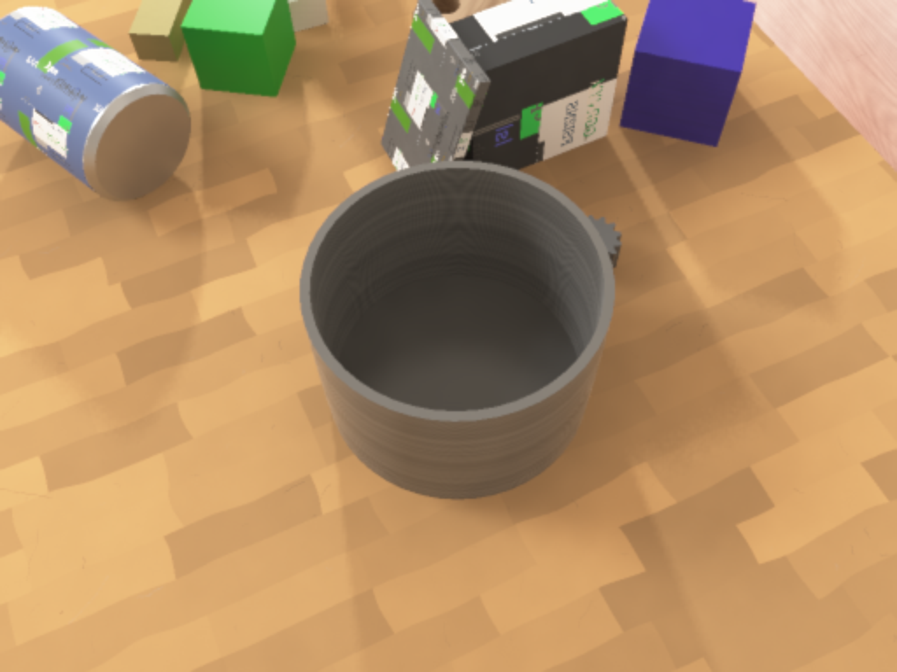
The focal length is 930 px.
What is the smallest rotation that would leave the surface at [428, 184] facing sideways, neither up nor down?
Around 0 deg
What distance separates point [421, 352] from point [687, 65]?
Around 22 centimetres
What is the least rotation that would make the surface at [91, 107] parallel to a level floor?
Around 21 deg
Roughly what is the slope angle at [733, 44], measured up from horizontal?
Around 0 deg
